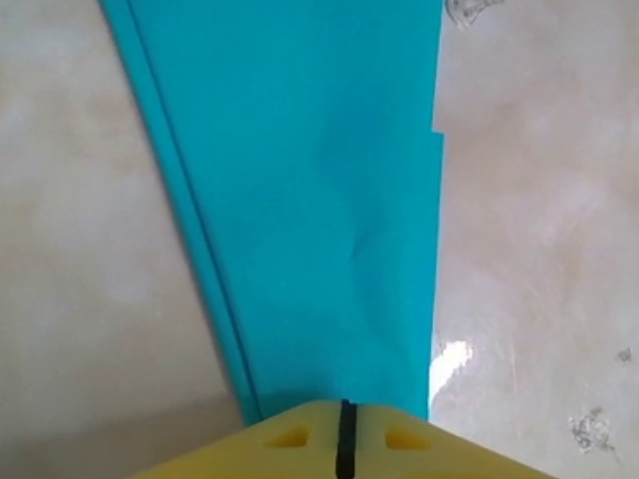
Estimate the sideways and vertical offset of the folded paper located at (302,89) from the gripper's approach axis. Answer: Left 0.6cm, up 4.4cm.
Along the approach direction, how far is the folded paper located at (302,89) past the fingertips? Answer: 2.3cm.
